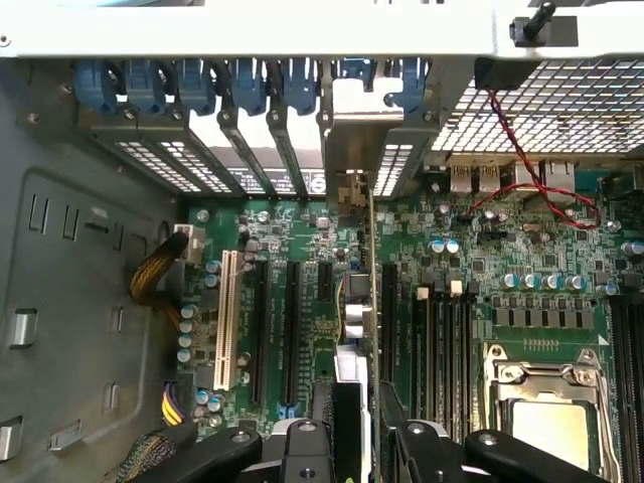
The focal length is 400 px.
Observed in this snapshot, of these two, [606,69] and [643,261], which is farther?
[643,261]

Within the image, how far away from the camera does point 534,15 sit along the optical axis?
0.112 meters

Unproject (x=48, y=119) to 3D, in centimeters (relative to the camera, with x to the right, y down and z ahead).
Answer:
(-10.6, -4.9, 15.2)

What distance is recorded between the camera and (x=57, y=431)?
16.2 cm

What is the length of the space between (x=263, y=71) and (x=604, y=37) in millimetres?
111

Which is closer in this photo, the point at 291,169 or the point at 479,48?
the point at 479,48

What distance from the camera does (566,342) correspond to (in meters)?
0.246

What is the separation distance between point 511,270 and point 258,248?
0.546 ft

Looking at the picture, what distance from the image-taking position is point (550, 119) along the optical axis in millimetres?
187

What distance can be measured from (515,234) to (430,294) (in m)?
0.071

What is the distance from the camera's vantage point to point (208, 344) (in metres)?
0.257

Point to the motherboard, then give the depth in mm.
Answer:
[503, 253], 257 mm

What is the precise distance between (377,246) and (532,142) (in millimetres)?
108

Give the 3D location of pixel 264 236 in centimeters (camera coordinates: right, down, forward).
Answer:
(-3.8, -0.6, 26.7)

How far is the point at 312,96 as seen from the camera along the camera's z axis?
0.150m

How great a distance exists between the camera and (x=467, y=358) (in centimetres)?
24.5

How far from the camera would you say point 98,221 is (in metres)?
0.186
